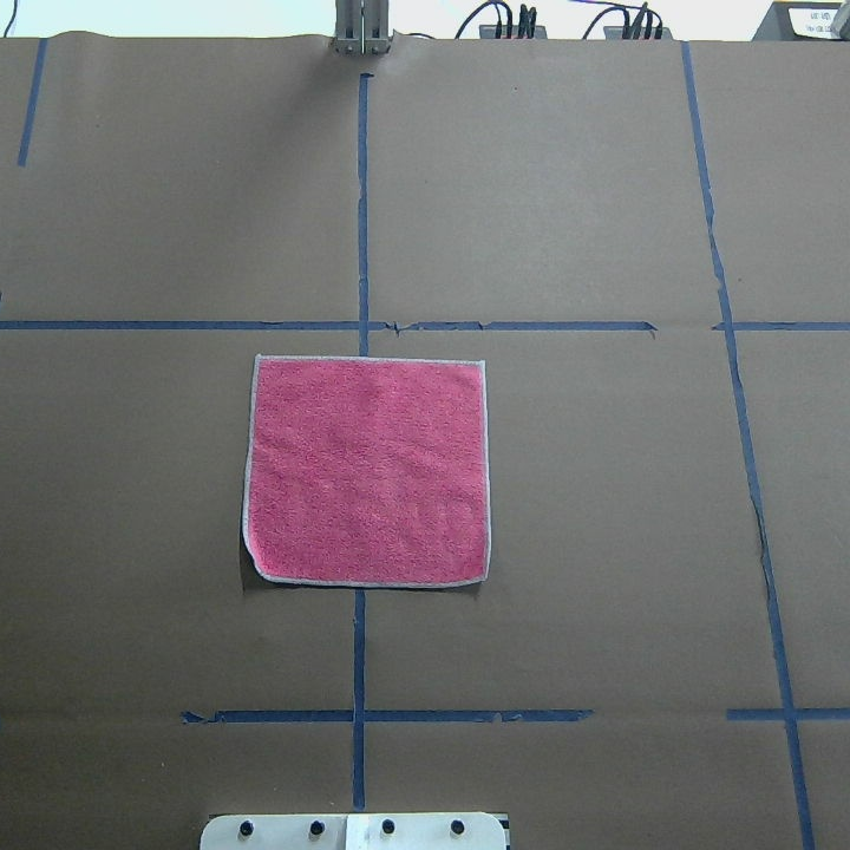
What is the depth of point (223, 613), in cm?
78.8
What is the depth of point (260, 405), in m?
0.859
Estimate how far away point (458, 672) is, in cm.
76.8
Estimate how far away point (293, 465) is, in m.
0.835
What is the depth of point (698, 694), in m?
0.765
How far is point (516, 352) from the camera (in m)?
0.889
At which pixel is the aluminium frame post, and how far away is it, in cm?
(361, 25), 99.0 cm
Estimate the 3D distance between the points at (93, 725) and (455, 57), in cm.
85.8
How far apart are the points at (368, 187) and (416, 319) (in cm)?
18.2
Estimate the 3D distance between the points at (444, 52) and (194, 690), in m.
0.801
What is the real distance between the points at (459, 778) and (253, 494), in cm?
32.9
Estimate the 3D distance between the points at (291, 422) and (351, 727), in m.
0.303
